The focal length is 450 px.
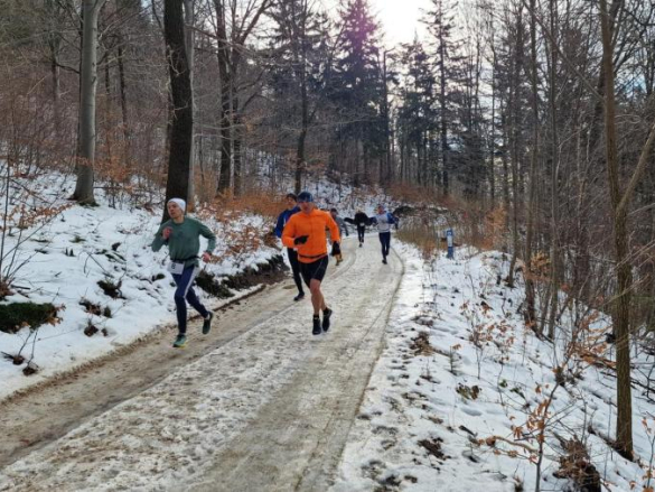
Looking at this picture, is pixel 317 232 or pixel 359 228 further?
pixel 359 228

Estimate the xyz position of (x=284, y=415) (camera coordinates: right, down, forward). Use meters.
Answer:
(-0.39, 1.57, 4.19)

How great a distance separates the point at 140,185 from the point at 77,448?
11.8m

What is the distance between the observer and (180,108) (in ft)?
33.3

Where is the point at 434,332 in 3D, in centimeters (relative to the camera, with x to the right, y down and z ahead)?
(170, 136, 702)

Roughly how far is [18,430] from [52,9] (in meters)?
16.1

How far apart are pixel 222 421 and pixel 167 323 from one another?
370 centimetres

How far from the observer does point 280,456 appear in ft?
11.5

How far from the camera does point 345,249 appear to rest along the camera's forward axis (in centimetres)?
2066

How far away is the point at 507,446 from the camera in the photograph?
13.0 ft

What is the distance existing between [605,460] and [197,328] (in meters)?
5.71

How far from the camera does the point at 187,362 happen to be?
223 inches

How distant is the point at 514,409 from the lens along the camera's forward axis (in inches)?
195

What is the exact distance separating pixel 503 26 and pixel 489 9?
3.97 feet

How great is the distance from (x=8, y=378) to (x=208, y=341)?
7.91 feet

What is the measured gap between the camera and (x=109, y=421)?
407 centimetres

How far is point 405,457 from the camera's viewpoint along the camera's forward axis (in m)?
3.54

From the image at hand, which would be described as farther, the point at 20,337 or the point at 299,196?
the point at 299,196

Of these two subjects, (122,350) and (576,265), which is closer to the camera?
(122,350)

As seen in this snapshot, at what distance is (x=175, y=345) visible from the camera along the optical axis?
6332mm

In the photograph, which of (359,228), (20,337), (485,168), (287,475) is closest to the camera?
(287,475)

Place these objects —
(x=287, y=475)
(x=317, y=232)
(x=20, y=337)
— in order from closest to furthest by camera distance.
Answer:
(x=287, y=475) < (x=20, y=337) < (x=317, y=232)

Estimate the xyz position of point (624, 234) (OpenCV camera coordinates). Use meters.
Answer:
(2.80, -0.11, 4.15)
